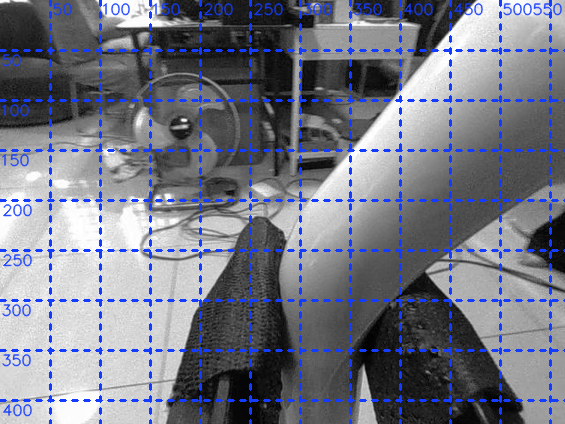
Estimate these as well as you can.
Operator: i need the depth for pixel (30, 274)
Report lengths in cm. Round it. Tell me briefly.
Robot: Roughly 112 centimeters.
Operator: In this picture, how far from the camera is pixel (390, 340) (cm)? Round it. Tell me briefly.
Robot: Estimated at 6 centimeters.
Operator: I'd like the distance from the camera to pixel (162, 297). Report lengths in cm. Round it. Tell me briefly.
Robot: 106 centimeters or so.
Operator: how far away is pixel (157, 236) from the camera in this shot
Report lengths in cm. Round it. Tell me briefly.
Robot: I'd say 129 centimeters.
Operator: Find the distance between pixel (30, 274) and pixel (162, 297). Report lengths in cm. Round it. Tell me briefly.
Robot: Roughly 44 centimeters.
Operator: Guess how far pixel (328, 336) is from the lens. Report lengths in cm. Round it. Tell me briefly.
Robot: About 6 centimeters from the camera.
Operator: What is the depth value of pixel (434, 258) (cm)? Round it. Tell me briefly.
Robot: I'd estimate 6 centimeters.
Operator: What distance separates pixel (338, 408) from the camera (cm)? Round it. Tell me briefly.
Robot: Somewhere near 8 centimeters.
